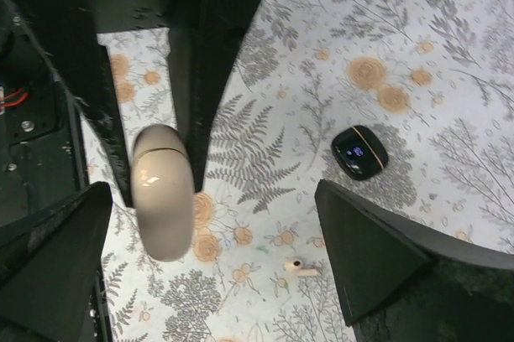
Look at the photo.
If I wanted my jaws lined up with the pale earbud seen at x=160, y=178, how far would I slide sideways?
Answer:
left 1.8cm
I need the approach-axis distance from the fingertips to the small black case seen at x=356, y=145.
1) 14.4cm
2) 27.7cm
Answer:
1) 14.4cm
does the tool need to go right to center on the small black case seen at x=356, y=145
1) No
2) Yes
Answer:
2) Yes
